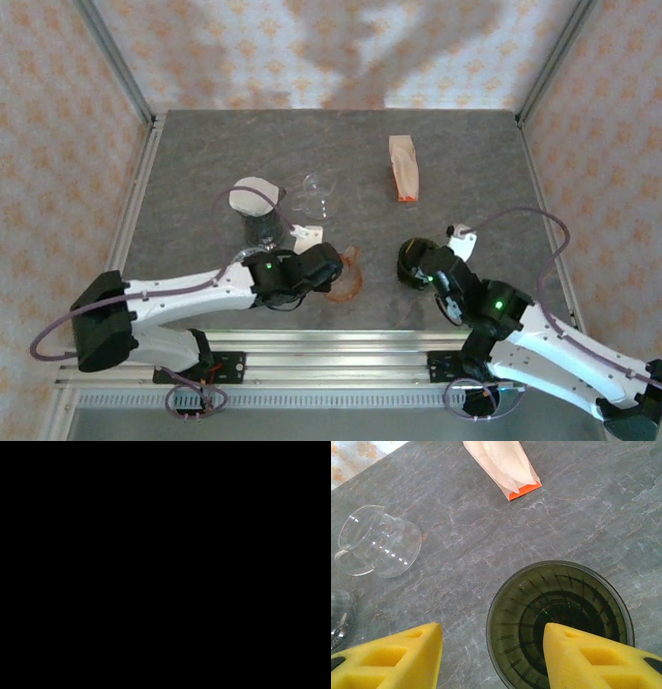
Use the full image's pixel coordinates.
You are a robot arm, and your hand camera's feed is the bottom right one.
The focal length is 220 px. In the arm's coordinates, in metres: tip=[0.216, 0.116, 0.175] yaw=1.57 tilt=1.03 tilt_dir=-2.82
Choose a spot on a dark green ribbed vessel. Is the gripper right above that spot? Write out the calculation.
Dark green ribbed vessel: pixel (575, 587)
Going straight down, the gripper lands at: (570, 654)
Error right in the image: about 0.024 m
Error up in the image: about 0.047 m
Image right, in the arm's axes = (cos(yaw), sin(yaw)) = (cos(1.57), sin(1.57)) = (0.001, 1.000)
Image up, in the arm's axes = (-sin(yaw), cos(yaw)) = (-1.000, 0.001)
Move = error right * image right + error up * image up = 0.024 * (0.001, 1.000) + 0.047 * (-1.000, 0.001) = (-0.047, 0.024) m
Goal = tip + move = (0.216, 0.116) + (-0.047, 0.024) = (0.169, 0.140) m
Distance to move = sqrt((-0.047)^2 + 0.024^2) = 0.053 m
Lined up (within 0.02 m)? 0.053 >= 0.02, so no
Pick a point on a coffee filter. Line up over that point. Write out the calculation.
Coffee filter: pixel (498, 449)
Going straight down, the gripper lands at: (570, 654)
Error right in the image: about -0.036 m
Error up in the image: about 0.239 m
Image right, in the arm's axes = (cos(yaw), sin(yaw)) = (cos(1.57), sin(1.57)) = (0.001, 1.000)
Image up, in the arm's axes = (-sin(yaw), cos(yaw)) = (-1.000, 0.001)
Move = error right * image right + error up * image up = -0.036 * (0.001, 1.000) + 0.239 * (-1.000, 0.001) = (-0.239, -0.036) m
Goal = tip + move = (0.216, 0.116) + (-0.239, -0.036) = (-0.023, 0.080) m
Distance to move = sqrt((-0.239)^2 + (-0.036)^2) = 0.242 m
Lined up before the move (within 0.02 m)? 0.242 >= 0.02, so no
